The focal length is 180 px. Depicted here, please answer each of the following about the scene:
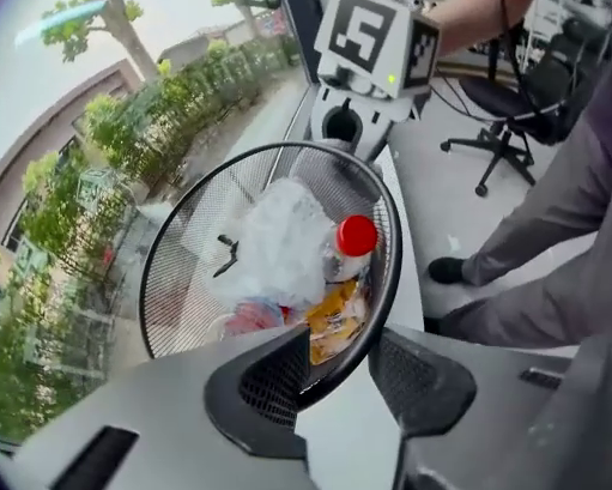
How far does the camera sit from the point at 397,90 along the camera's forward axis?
0.091 m

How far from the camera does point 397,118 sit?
12.3 centimetres

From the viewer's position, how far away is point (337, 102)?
0.510ft

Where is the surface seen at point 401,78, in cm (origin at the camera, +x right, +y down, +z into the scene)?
(6.0, -11.4, 8.4)

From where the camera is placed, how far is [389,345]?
0.264 ft

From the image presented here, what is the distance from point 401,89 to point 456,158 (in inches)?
38.65

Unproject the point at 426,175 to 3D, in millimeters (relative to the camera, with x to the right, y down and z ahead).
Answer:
(574, -338, 713)

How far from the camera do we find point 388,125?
0.135m

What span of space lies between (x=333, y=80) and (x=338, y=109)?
0.122 feet

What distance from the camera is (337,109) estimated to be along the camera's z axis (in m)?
0.161

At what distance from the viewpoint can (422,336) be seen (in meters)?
0.076

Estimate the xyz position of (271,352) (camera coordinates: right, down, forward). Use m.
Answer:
(-0.016, 0.048, 0.075)

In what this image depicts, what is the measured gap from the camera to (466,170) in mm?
638

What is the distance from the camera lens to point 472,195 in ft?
1.909
